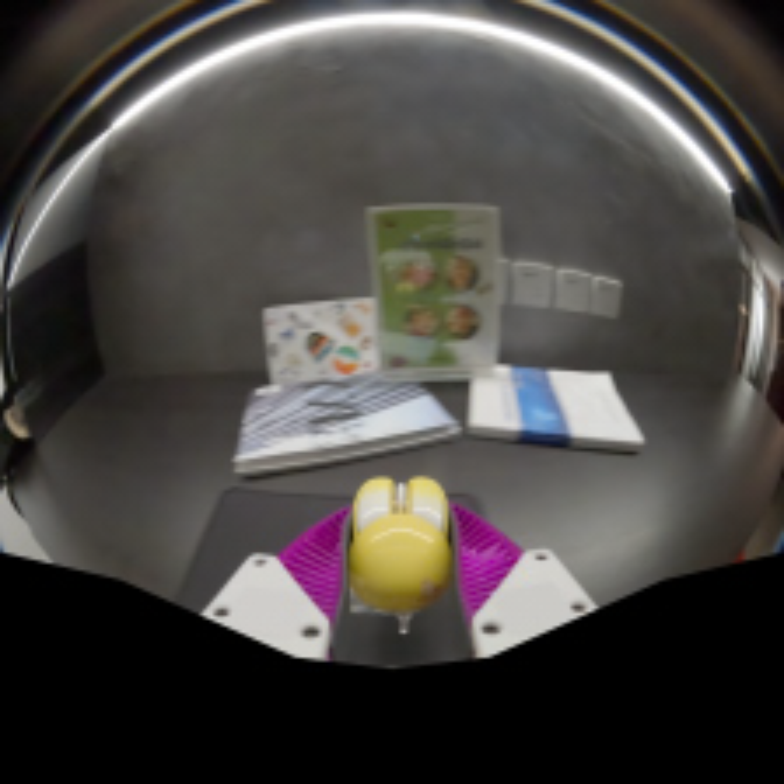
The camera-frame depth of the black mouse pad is 28.0 centimetres.
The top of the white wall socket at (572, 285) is 22.9 centimetres above the work surface.
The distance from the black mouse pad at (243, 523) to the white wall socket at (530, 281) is 62.7 centimetres.
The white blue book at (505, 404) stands 3.3 centimetres high.
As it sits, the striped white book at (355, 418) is 2.3 centimetres tall.
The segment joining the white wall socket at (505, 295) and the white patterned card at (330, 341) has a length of 35.6 centimetres.
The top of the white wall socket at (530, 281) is 22.8 centimetres above the work surface.
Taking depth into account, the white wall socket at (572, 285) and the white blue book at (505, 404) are 32.8 centimetres apart.
